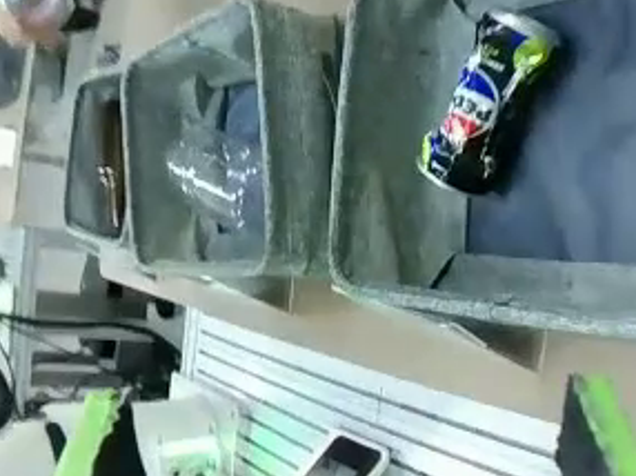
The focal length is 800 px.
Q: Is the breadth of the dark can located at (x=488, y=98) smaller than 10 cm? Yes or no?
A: yes
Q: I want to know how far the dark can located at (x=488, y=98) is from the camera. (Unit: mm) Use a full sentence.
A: The camera is separated from the dark can located at (x=488, y=98) by 469 mm.
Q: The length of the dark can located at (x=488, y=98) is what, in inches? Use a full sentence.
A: In real life, the dark can located at (x=488, y=98) is about 4.4 in long.
